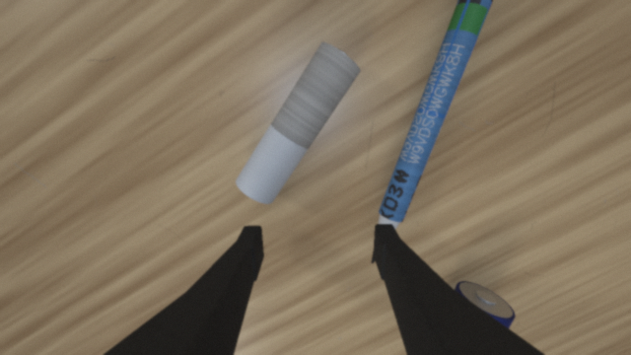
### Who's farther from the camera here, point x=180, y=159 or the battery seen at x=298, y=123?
Point x=180, y=159

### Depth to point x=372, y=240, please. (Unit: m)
0.138 m

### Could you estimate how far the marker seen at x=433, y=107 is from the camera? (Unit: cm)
11.0 cm

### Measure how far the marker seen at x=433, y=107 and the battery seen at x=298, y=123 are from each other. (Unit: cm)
5.4 cm

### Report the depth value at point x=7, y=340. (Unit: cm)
14.9 cm

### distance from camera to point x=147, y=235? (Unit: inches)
5.3 in

